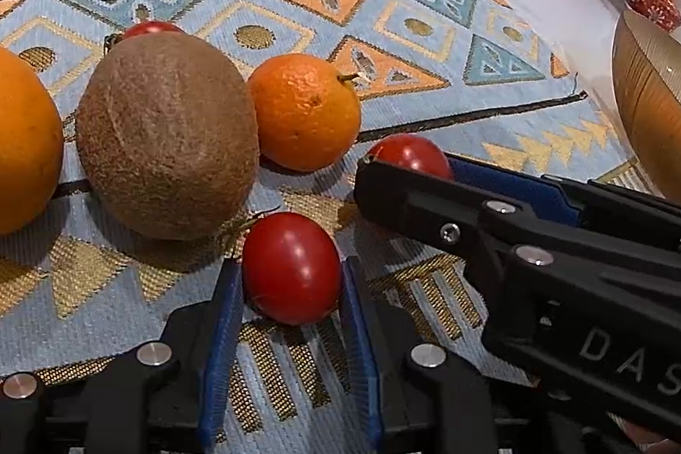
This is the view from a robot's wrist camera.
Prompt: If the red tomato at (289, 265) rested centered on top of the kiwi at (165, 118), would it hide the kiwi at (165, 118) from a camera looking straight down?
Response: no

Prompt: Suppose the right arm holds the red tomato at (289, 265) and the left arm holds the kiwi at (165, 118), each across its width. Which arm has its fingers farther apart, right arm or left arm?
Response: left arm

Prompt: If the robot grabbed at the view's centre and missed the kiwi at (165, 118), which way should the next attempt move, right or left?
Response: left

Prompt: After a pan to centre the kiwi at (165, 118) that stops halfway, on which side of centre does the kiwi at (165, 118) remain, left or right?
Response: left

